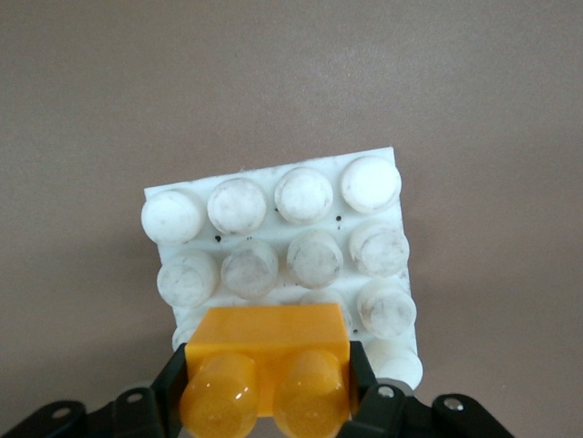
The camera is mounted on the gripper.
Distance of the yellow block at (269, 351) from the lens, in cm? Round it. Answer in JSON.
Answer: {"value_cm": 13}
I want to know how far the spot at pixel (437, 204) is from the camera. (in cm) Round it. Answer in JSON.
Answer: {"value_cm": 18}
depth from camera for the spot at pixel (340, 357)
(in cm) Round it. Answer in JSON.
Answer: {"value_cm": 13}
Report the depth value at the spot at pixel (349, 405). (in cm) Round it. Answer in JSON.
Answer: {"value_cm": 12}
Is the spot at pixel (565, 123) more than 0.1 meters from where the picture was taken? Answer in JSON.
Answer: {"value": true}
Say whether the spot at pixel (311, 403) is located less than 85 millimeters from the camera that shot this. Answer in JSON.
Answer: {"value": false}
